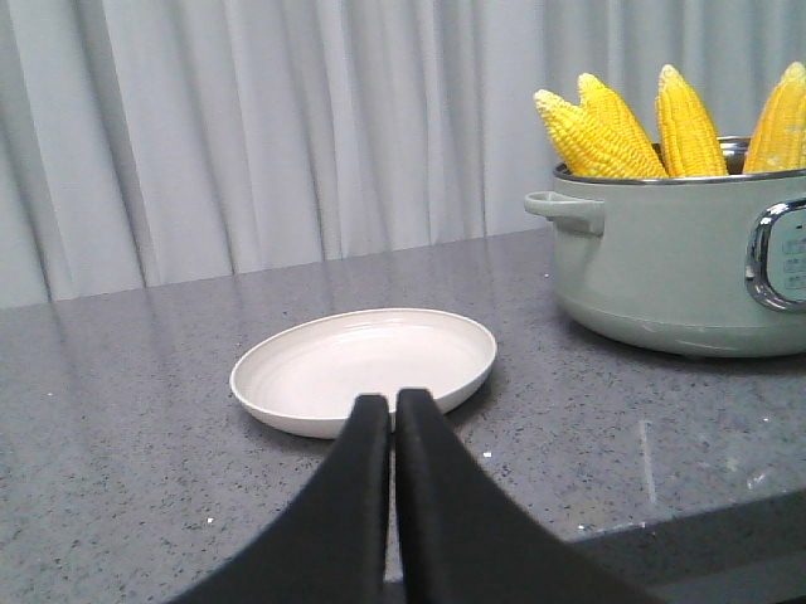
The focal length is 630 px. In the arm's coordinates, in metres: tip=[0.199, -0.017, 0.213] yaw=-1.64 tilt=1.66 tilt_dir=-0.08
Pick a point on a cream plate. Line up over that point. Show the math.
Cream plate: at (363, 368)
Going straight down, the gripper lands: below the image
Offset right in the image ~ -0.030 m
Offset up in the image ~ 0.349 m
Image right, in the arm's axes = (cos(yaw), sin(yaw)) = (cos(-1.64), sin(-1.64)) = (-0.069, -0.998)
Image up, in the arm's axes = (-sin(yaw), cos(yaw)) = (0.998, -0.069)
Move = offset right * image right + offset up * image up = -0.030 * (-0.069, -0.998) + 0.349 * (0.998, -0.069) = (0.350, 0.006) m
New position = tip + move = (0.199, -0.017) + (0.350, 0.006) = (0.549, -0.011) m
Length of the move = sqrt(0.350**2 + 0.006**2) = 0.350 m
Lined up before moving (within 0.02 m)? 0.350 >= 0.02, so no
